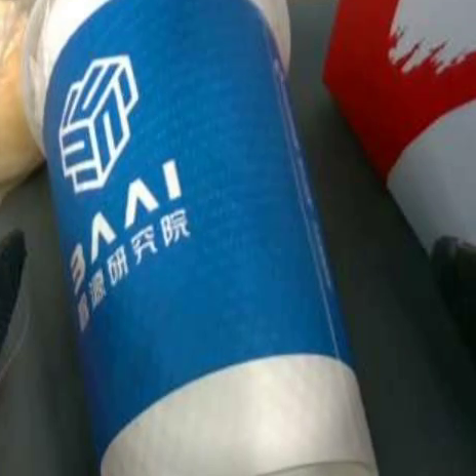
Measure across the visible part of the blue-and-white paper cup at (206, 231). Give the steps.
Actual size ≈ 6.1 cm
Opposite edges: (64, 259), (314, 210)
Size in pixels = √((314 − 64)² + (259 − 210)²) = 255 px
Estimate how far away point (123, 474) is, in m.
0.09
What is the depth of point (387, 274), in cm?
18.7
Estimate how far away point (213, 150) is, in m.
0.11
